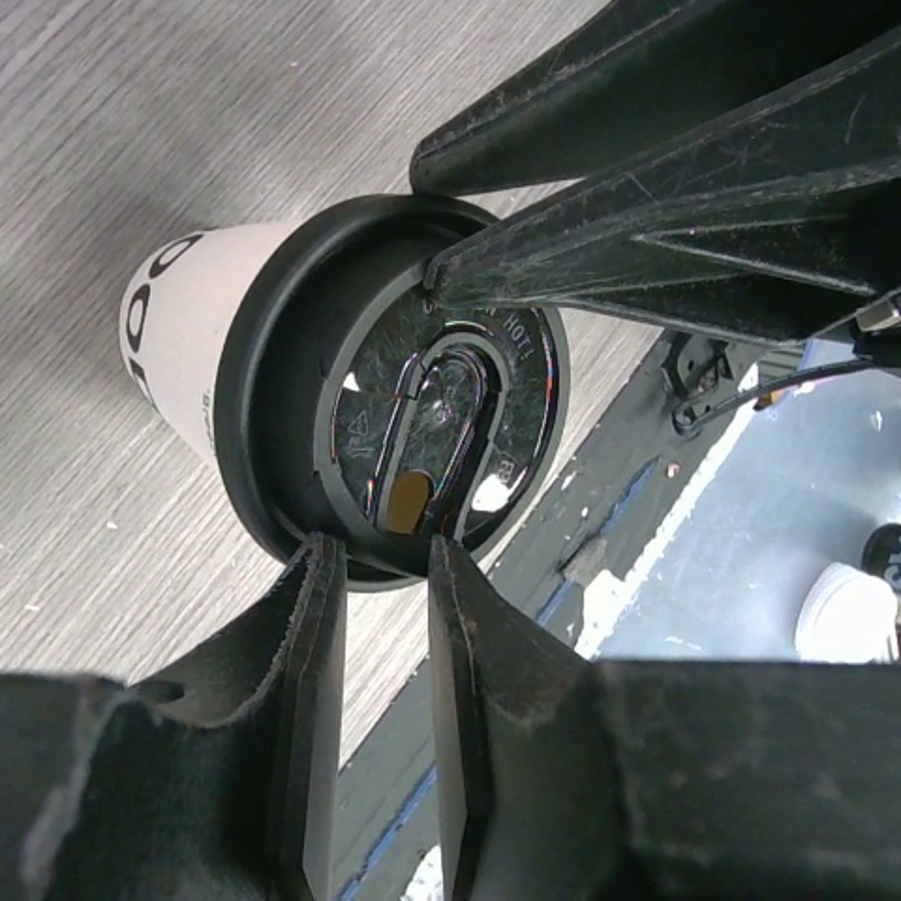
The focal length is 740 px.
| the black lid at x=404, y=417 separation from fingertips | 2.6 cm. |
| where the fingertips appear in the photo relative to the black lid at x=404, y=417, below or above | Below. |
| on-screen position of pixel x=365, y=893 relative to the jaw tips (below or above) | Below. |
